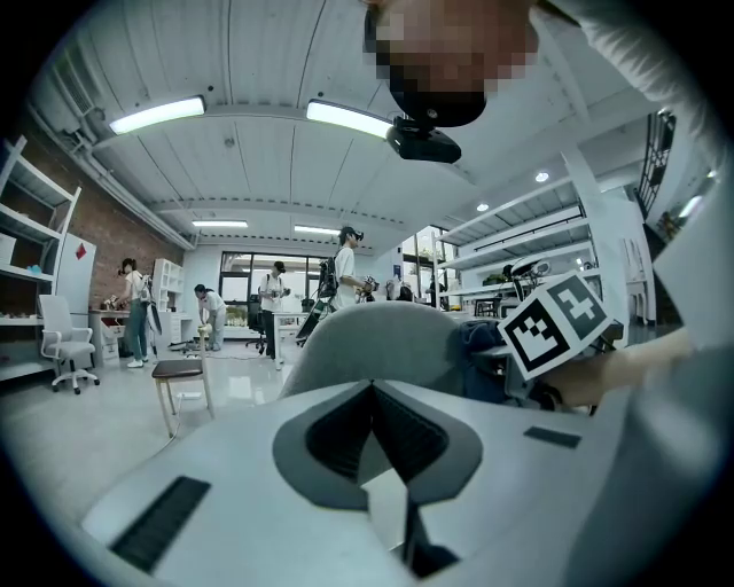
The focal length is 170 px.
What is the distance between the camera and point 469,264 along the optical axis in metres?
2.240

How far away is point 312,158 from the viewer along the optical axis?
6.584 ft

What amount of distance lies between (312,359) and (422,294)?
19.907 feet

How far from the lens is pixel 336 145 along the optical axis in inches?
71.39

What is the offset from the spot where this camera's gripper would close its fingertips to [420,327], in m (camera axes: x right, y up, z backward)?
(0.078, -0.002, -0.160)

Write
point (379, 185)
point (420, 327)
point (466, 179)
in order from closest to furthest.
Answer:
point (420, 327), point (466, 179), point (379, 185)

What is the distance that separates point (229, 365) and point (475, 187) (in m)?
4.893

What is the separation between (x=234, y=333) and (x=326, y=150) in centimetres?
467.1

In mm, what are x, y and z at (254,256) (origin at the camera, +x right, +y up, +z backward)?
(-3226, 1061, -4373)

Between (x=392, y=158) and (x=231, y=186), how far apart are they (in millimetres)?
2698

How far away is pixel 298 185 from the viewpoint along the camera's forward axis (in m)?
2.533

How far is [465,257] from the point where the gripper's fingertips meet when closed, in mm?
2316

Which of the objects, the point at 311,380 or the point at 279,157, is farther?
the point at 279,157

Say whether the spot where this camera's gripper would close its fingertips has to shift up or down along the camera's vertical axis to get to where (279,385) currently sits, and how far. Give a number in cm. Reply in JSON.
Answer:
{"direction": "down", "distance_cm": 99.3}

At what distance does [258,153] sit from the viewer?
1.731m

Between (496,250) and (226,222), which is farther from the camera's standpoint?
(226,222)

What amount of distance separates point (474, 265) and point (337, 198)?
103.71 inches

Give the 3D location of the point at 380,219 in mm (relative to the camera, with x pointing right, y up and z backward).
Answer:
(300, 1698, -3783)

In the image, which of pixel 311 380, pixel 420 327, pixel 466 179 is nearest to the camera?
pixel 311 380

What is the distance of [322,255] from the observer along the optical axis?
5.175 m

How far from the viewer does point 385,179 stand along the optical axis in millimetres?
2492

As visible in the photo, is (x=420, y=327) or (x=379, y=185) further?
(x=379, y=185)

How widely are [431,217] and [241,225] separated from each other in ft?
13.418

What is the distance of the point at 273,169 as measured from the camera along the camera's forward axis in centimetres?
208.1

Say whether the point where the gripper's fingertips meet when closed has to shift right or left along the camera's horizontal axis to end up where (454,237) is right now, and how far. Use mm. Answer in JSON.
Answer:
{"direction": "right", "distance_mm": 1306}

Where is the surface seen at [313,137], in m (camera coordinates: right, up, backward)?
(-0.658, 1.932, -1.648)

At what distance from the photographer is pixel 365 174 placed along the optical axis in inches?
94.20
